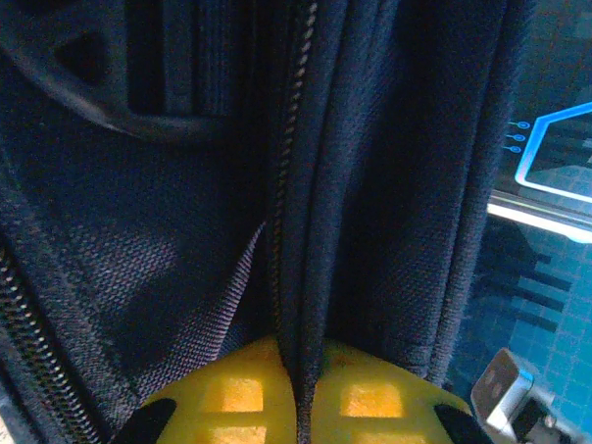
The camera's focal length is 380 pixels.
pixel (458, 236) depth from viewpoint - 0.077 meters
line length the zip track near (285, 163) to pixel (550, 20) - 0.495 meters
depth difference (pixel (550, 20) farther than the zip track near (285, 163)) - 0.347 meters
